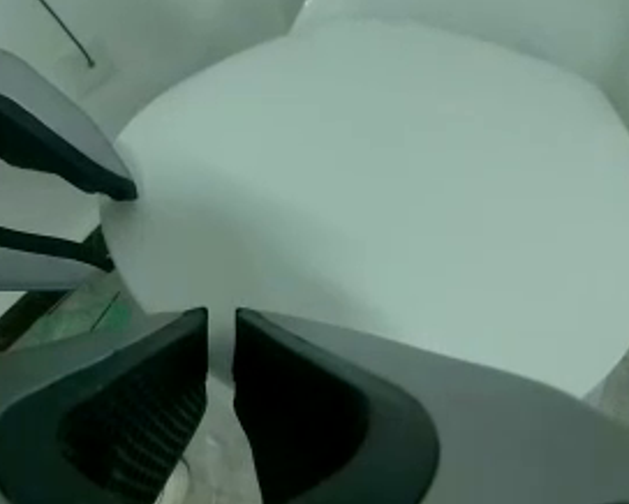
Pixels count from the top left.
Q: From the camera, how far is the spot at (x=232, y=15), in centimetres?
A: 67.3 cm
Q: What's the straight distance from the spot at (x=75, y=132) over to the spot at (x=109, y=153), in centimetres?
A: 1.7 cm
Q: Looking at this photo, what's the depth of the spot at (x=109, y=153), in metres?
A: 0.126 m
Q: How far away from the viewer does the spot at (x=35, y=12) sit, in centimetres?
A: 33.5 cm
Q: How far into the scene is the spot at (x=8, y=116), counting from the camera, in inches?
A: 3.7 in
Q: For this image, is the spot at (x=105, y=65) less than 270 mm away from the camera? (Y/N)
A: N
